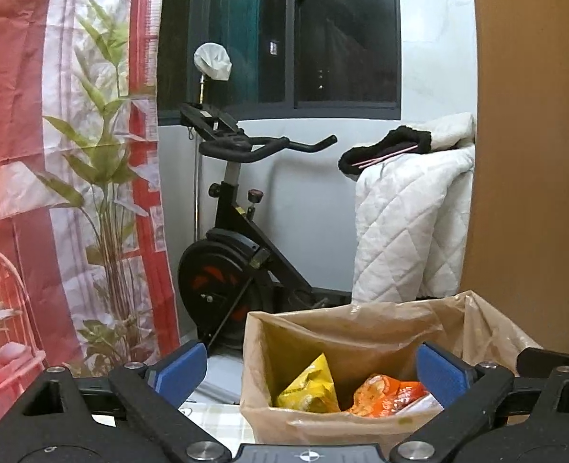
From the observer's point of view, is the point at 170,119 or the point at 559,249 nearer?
the point at 559,249

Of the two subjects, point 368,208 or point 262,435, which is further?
point 368,208

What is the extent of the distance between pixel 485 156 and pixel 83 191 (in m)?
0.94

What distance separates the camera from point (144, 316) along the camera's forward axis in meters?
1.07

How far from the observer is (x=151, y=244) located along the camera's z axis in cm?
108.2

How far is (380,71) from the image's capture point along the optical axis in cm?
132.9

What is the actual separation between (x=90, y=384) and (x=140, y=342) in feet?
3.63

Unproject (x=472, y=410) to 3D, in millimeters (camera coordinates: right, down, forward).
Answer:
(42, 40, 66)

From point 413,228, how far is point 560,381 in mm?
788

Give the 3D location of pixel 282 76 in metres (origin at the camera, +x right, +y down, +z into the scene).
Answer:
(-0.019, -0.716, 1.561)

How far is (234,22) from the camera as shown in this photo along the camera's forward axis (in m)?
1.61

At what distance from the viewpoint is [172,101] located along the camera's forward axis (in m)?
1.67

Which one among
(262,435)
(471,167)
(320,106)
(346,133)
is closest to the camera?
(262,435)

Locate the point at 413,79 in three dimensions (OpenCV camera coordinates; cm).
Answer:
(45.1, -55.5, 115.4)

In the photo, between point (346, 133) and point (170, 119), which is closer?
point (346, 133)

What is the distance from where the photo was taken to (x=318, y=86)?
4.877 ft

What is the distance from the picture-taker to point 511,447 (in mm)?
49

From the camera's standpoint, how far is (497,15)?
1.646 ft

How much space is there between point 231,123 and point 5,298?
1003 millimetres

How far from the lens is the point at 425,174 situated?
830mm

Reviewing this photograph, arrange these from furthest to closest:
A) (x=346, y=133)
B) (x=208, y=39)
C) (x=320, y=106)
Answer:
1. (x=208, y=39)
2. (x=320, y=106)
3. (x=346, y=133)

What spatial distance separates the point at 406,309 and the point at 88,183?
830 millimetres

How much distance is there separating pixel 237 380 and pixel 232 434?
92.1 cm
